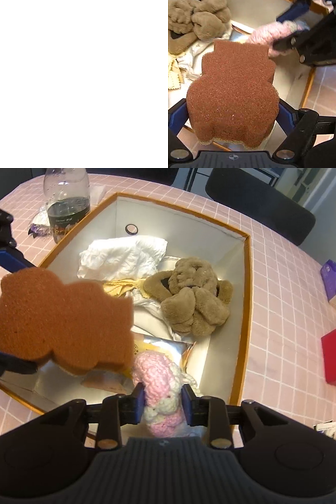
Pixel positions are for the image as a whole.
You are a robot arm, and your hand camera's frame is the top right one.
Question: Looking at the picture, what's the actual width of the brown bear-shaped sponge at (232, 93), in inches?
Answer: about 2.7 inches

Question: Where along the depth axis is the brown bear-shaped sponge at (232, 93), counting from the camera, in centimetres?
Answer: about 13.2 centimetres

